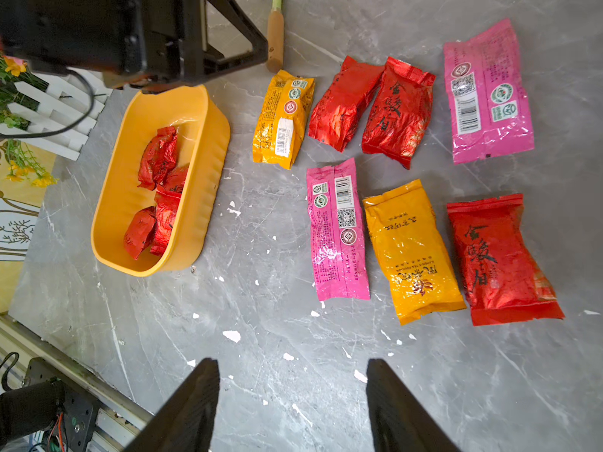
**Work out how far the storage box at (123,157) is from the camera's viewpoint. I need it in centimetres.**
Looks like 36.5 centimetres.

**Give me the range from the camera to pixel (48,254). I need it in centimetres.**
That's 48.5 centimetres.

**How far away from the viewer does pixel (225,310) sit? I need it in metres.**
About 0.318 metres.

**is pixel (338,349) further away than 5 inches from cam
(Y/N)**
Y

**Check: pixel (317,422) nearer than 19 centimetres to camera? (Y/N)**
N

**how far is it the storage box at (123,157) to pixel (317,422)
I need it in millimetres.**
Best guess: 414 millimetres.

